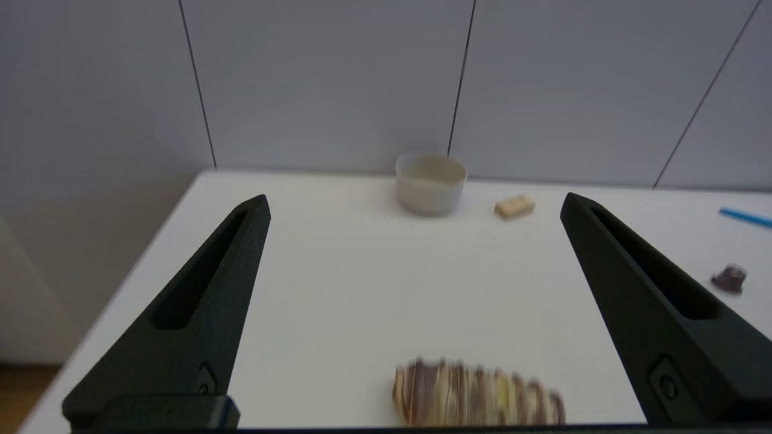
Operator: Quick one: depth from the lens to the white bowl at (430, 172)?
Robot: About 25.8 inches.
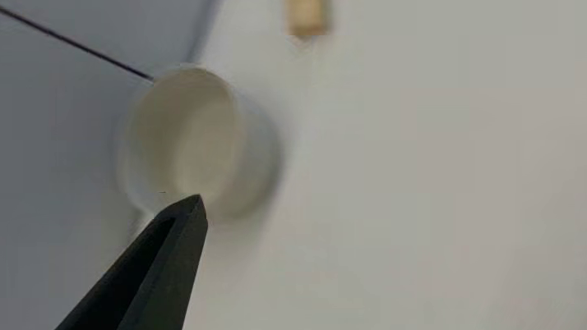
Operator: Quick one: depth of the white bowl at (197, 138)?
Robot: About 16.8 inches.
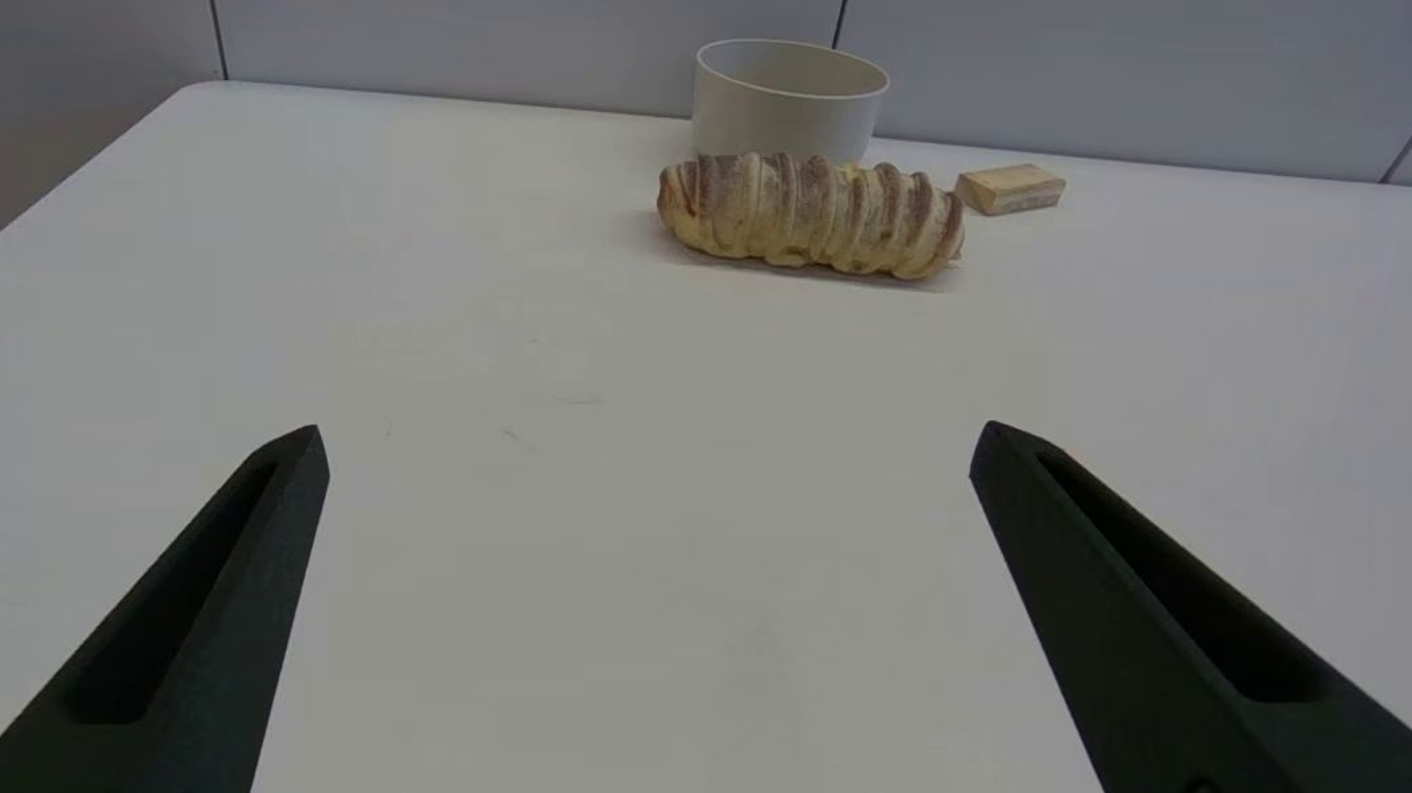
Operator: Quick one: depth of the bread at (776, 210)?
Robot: About 16.2 inches.
